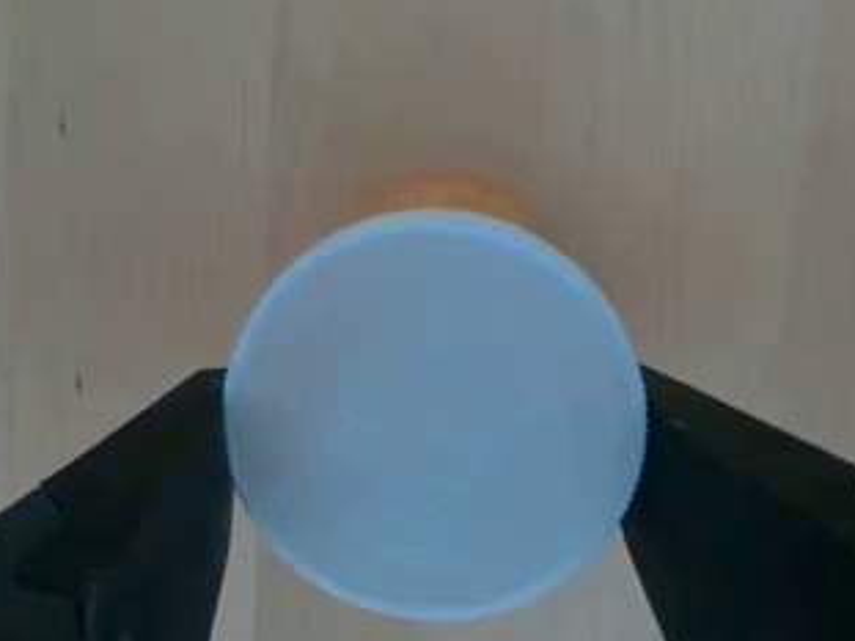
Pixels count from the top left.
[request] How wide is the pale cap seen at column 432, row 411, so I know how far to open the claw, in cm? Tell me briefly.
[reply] Around 4.3 cm across.
